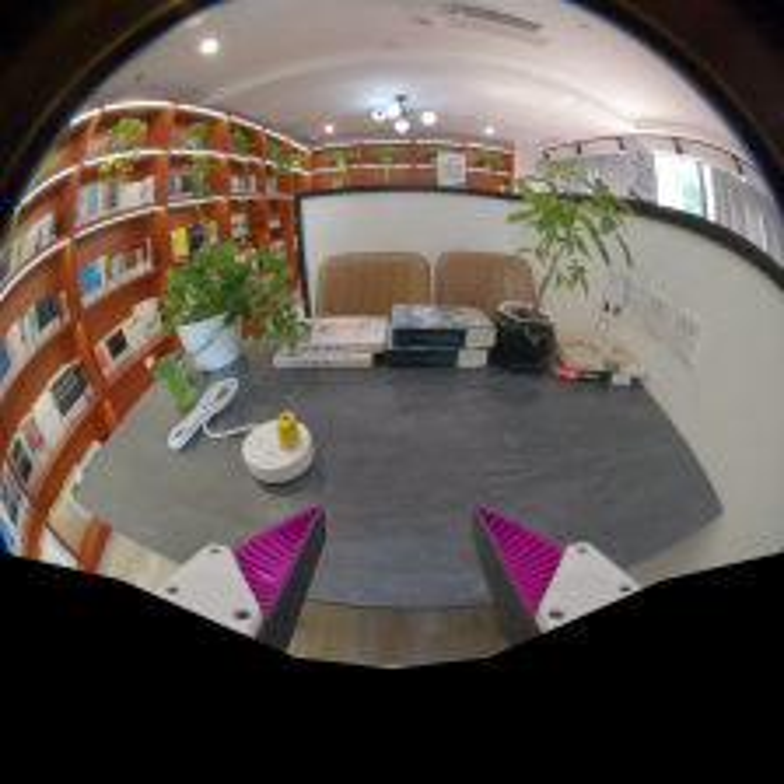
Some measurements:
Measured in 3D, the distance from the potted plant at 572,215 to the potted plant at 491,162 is 4462 millimetres.
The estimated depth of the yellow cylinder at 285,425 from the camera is 368 millimetres.
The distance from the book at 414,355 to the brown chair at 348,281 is 584 millimetres.
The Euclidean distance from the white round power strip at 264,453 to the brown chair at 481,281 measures 1026 millimetres.
